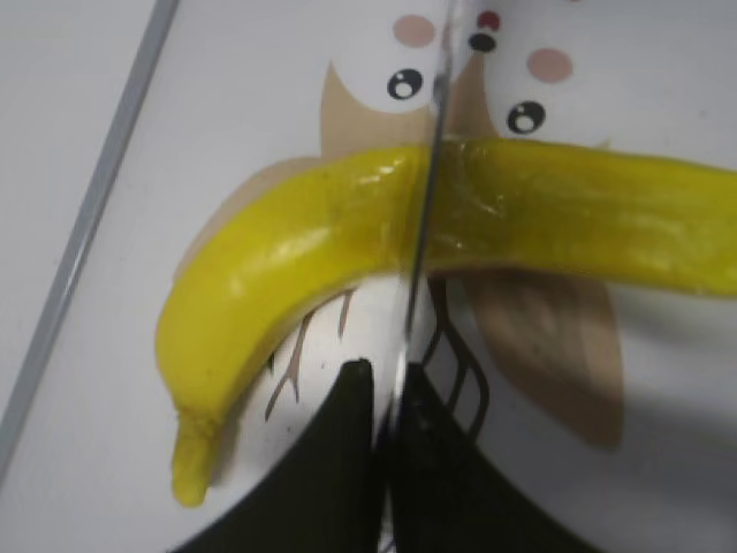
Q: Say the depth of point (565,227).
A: 0.151 m.
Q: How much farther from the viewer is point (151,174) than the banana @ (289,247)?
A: 0.038 m.
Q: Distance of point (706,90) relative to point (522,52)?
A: 0.056 m.
